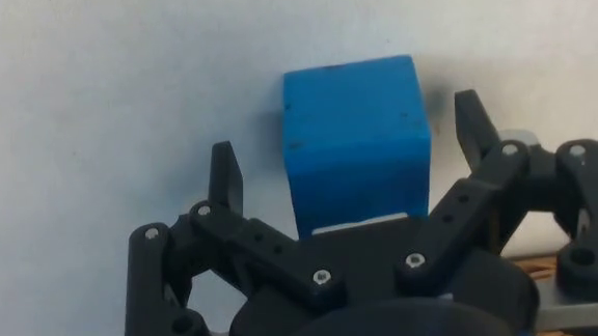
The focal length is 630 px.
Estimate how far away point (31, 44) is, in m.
0.244
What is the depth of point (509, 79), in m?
0.250
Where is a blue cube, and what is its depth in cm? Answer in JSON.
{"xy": [356, 128], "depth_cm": 21.9}
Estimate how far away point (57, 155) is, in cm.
28.3
